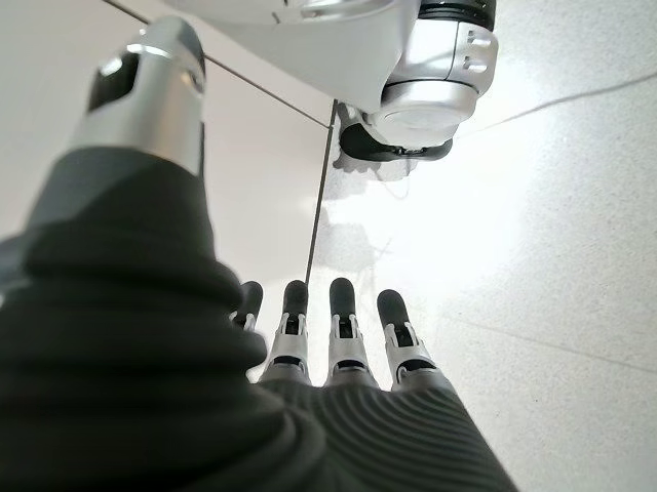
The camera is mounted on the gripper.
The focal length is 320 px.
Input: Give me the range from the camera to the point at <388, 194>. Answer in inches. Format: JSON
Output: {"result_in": 24.7}
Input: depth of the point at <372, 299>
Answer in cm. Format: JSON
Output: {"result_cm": 65.8}
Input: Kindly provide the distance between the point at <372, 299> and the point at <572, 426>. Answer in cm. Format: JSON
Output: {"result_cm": 39.5}
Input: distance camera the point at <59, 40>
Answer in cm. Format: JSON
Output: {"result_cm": 16.1}
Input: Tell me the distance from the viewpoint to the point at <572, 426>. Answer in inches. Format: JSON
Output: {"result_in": 22.9}
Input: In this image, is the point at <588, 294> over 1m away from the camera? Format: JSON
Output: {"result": false}
